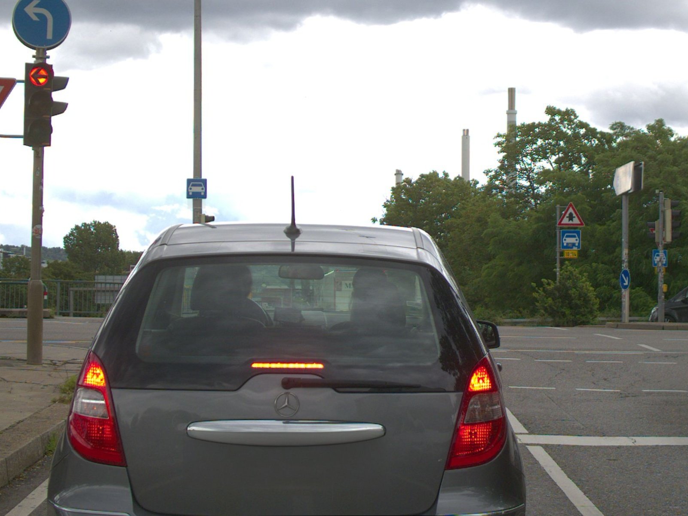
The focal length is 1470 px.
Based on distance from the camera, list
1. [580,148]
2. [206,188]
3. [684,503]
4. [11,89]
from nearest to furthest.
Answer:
[684,503], [11,89], [206,188], [580,148]

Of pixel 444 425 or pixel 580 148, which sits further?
pixel 580 148

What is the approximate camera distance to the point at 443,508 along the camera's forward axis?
508cm

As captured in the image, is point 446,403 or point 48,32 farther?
point 48,32

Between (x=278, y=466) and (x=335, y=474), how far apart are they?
0.20 metres

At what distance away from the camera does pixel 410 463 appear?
16.6 ft

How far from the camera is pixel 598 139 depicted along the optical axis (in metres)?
73.9

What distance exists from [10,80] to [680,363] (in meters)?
9.62

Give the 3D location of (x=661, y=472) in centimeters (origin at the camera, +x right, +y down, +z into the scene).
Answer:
(213, 143, 987)

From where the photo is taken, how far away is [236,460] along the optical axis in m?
5.14

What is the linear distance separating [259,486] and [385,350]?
2.65ft

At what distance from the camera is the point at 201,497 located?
509 centimetres

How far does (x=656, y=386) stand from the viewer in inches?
645

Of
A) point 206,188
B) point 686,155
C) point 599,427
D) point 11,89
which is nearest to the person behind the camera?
point 599,427

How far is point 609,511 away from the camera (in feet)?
27.4

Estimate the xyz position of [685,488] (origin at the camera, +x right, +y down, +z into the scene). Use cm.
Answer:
(217, 146, 936)

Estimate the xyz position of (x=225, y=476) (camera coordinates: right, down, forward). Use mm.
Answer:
(-405, 743, 5052)

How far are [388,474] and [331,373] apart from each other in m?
0.61

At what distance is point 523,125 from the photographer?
7619 centimetres

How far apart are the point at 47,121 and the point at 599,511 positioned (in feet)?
28.3

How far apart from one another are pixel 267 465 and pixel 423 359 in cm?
65

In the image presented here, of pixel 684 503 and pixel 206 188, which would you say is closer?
pixel 684 503

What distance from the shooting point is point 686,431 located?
12077 mm
